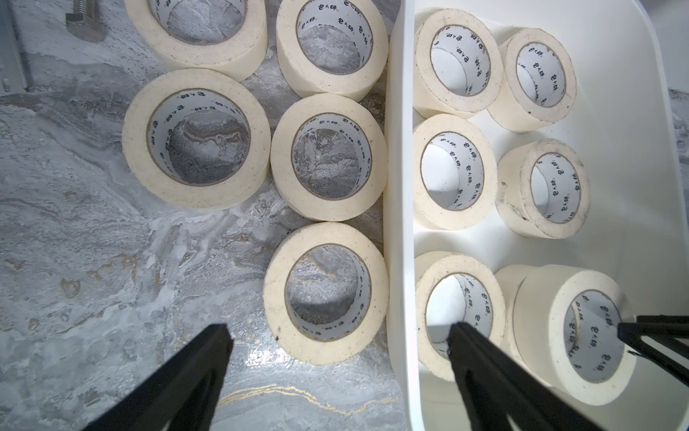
claw tip to the bolt distance - 0.316 m
shift to point the jaws at the top roll located at x=474, y=66 - Right: 0.169 m and up: 0.094 m
gripper advance to level with the top roll located at x=474, y=66 - 0.276 m
